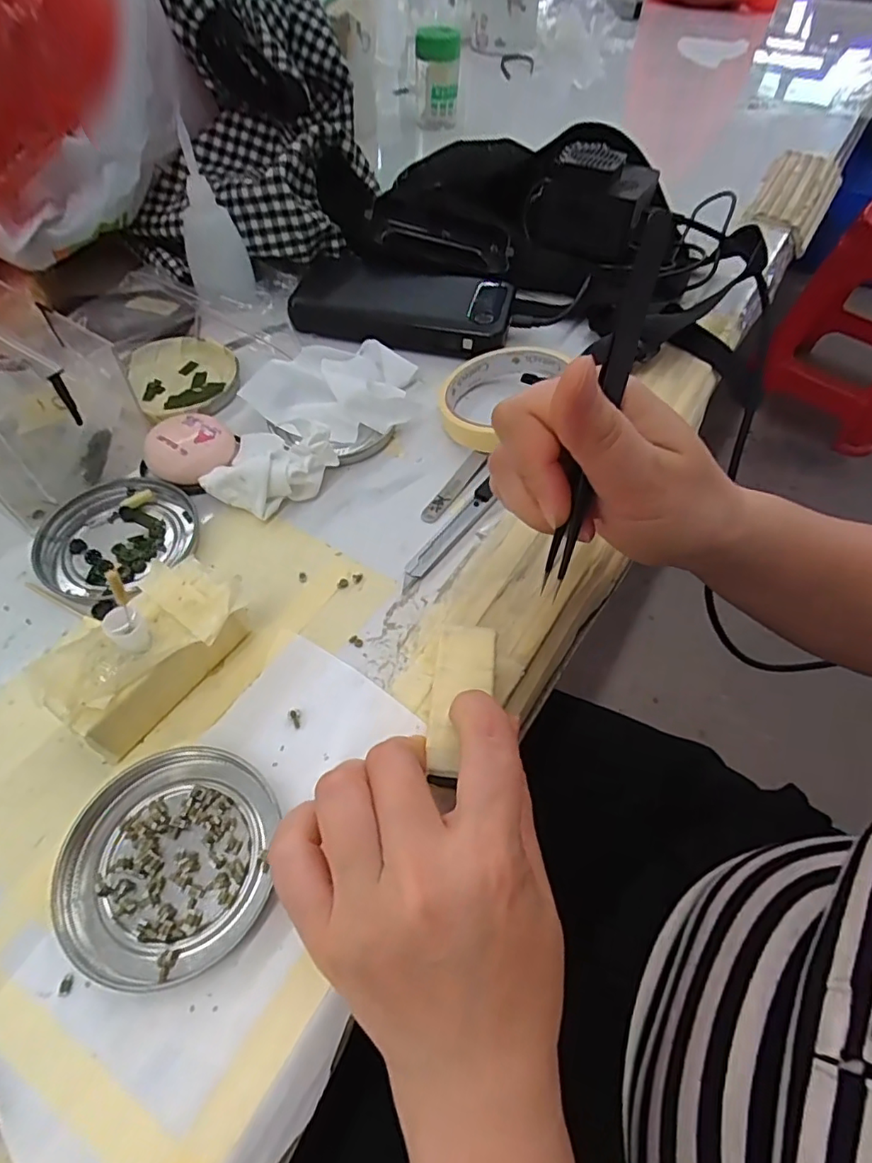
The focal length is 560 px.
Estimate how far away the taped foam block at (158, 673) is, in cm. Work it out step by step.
Edges: (64, 724), (216, 575)
True size ≈ 9.2 cm
Apparent size = √((216 − 64)² + (724 − 575)²) = 213 px
Distance from the camera = focal length × true size ÷ apparent size = 560 × 9.2 ÷ 213 = 24.2 cm
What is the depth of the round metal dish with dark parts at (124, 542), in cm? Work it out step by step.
Edges: (40, 586), (188, 497)
True size ≈ 9.2 cm
Apparent size = √((188 − 40)² + (586 − 497)²) = 173 px
Distance from the camera = focal length × true size ÷ apparent size = 560 × 9.2 ÷ 173 = 29.8 cm
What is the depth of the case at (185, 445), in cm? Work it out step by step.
Edges: (143, 448), (238, 448)
True size ≈ 5.5 cm
Apparent size = 238 − 143 = 95 px
Distance from the camera = focal length × true size ÷ apparent size = 560 × 5.5 ÷ 95 = 32.4 cm
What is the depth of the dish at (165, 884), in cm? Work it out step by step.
Edges: (165, 752), (165, 988)
True size ≈ 8.9 cm
Apparent size = 988 − 752 = 236 px
Distance from the camera = focal length × true size ÷ apparent size = 560 × 8.9 ÷ 236 = 21.1 cm
